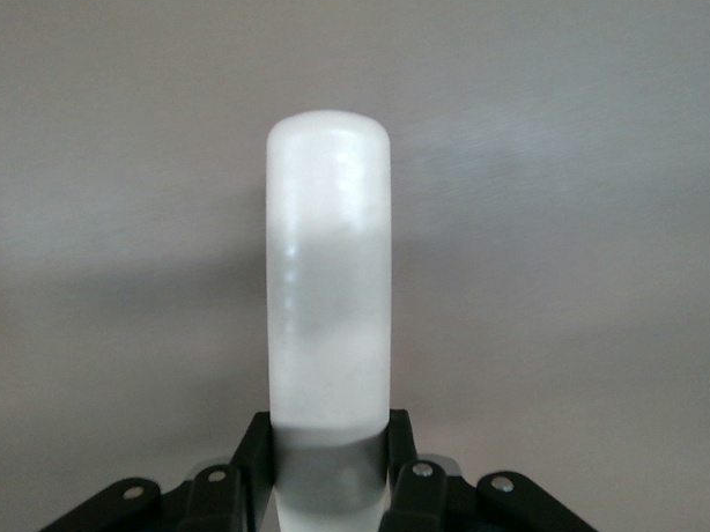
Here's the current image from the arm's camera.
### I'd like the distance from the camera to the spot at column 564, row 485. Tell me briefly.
Roughly 236 mm.

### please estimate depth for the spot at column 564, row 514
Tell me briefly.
Depth: 96 mm.

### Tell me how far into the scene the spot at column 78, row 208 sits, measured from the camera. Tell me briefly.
240 mm or so.

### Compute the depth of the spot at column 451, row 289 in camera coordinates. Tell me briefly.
232 mm or so.

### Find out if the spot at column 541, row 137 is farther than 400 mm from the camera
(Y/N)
N

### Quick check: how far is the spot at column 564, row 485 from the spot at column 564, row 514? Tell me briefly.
Around 168 mm, point to point.

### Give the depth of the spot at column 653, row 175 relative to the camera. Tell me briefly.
217 mm or so.

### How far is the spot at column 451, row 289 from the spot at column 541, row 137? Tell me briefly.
88 mm or so.

